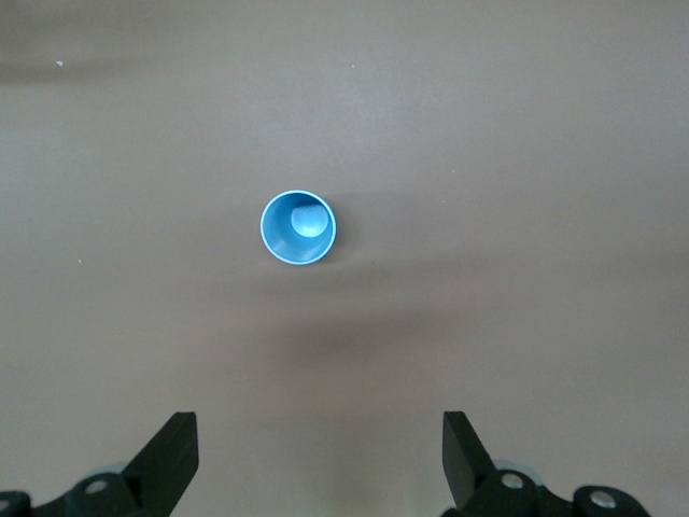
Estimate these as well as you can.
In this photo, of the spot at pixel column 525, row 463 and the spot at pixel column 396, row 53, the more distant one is the spot at pixel column 525, row 463.
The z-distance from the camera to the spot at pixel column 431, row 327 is five hundred sixty-eight millimetres.
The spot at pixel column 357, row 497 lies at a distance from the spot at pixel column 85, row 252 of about five hundred twenty-four millimetres.
